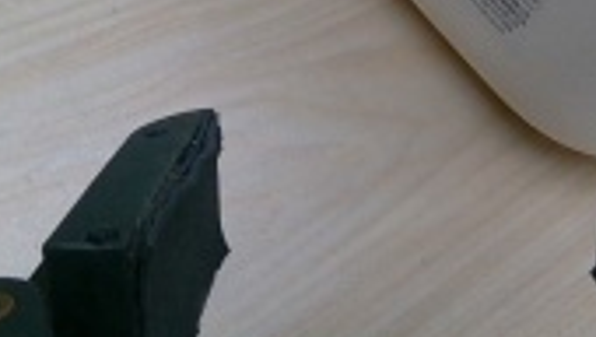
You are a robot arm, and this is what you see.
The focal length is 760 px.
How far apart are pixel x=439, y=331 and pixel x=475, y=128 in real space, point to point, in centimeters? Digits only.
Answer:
4.9
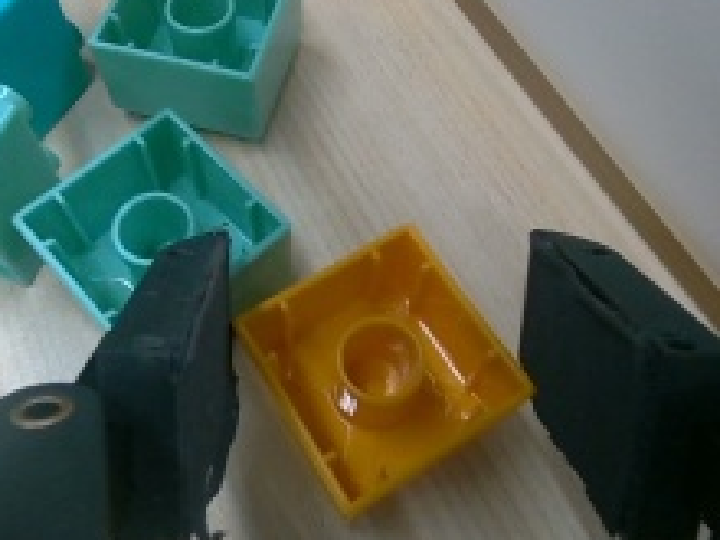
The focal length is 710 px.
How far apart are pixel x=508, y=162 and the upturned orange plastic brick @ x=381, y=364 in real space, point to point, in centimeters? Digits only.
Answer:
5.3
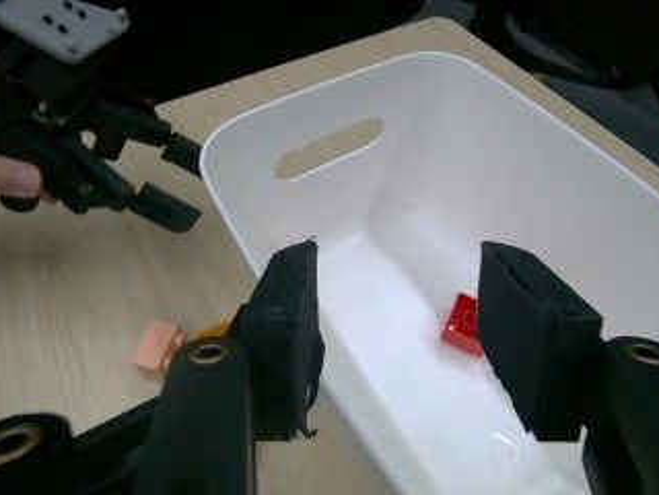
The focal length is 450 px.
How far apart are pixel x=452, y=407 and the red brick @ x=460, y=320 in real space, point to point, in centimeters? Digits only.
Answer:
5.8
